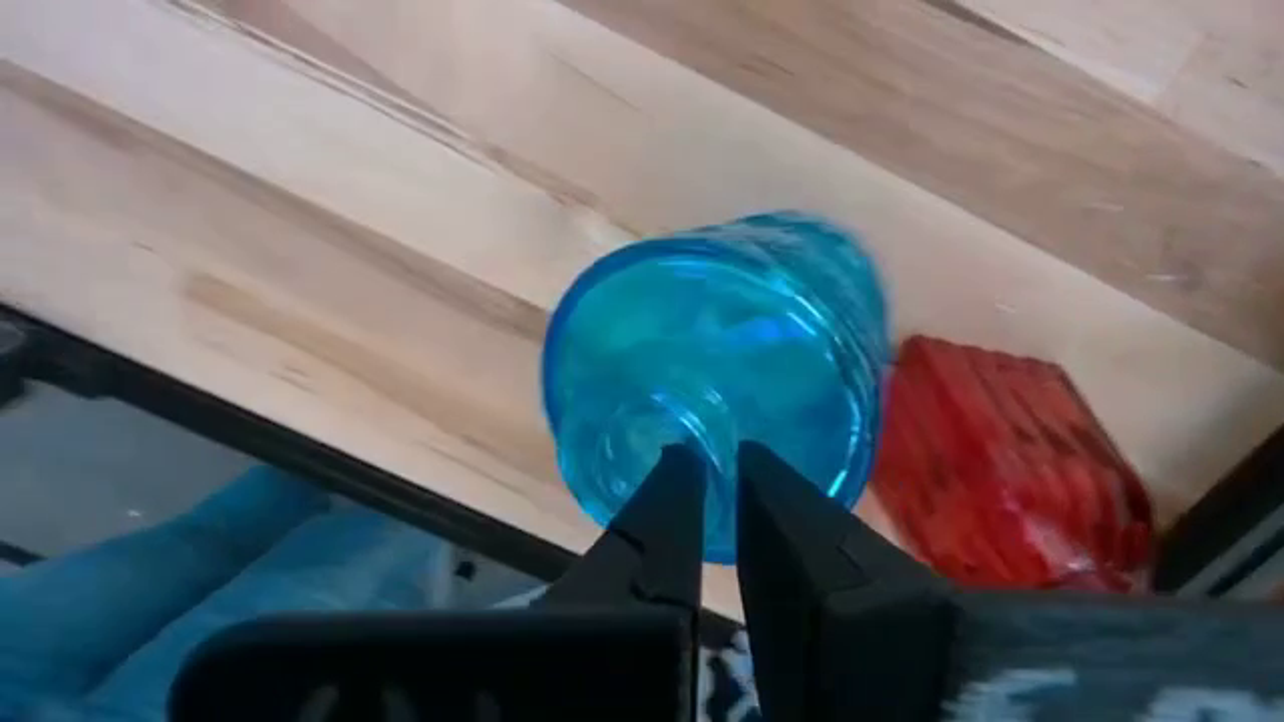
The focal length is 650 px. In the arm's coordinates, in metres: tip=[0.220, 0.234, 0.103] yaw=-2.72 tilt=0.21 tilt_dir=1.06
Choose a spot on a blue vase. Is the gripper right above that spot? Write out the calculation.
Blue vase: pixel (723, 392)
Going straight down, the gripper lands at: (748, 259)
Offset right in the image: about 0.000 m
Offset up in the image: about 0.010 m (as if seen from straight overhead; perspective puts the point's pixel below the landing spot)
Image right, in the arm's axes = (cos(yaw), sin(yaw)) = (cos(-2.72), sin(-2.72)) = (-0.912, -0.409)
Image up, in the arm's axes = (-sin(yaw), cos(yaw)) = (0.409, -0.912)
Move = offset right * image right + offset up * image up = 0.000 * (-0.912, -0.409) + 0.010 * (0.409, -0.912) = (0.004, -0.009) m
Goal = tip + move = (0.220, 0.234) + (0.004, -0.009) = (0.224, 0.225) m
Length of the move = sqrt(0.004^2 + (-0.009)^2) = 0.010 m
Lined up (within 0.02 m)? 0.010 < 0.02, so yes
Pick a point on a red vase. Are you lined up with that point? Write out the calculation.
Red vase: pixel (1004, 472)
Going straight down, the gripper lands at: (748, 259)
Offset right in the image: about 0.069 m
Offset up in the image: about -0.033 m
Image right, in the arm's axes = (cos(yaw), sin(yaw)) = (cos(-2.72), sin(-2.72)) = (-0.912, -0.409)
Image up, in the arm's axes = (-sin(yaw), cos(yaw)) = (0.409, -0.912)
Move = offset right * image right + offset up * image up = 0.069 * (-0.912, -0.409) + (-0.033) * (0.409, -0.912) = (-0.076, 0.002) m
Goal = tip + move = (0.220, 0.234) + (-0.076, 0.002) = (0.144, 0.236) m
Length of the move = sqrt((-0.076)^2 + 0.002^2) = 0.076 m
Lined up (within 0.02 m)? 0.076 >= 0.02, so no
